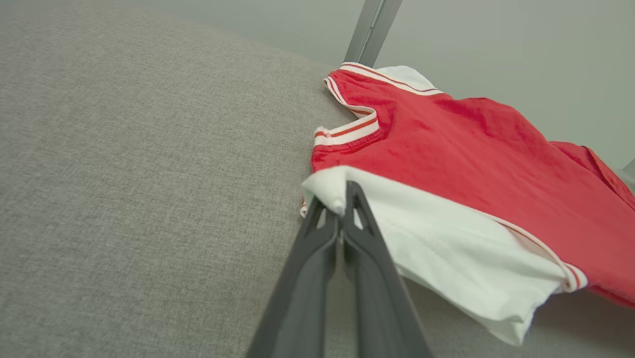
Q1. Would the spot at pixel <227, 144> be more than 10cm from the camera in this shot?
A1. Yes

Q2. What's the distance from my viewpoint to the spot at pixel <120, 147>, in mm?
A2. ~197mm

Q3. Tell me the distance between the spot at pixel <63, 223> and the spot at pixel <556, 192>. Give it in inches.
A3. ~15.7in

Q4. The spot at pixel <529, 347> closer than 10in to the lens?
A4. Yes

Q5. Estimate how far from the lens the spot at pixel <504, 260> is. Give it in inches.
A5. ~4.8in

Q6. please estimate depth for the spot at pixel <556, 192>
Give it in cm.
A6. ~29.3cm

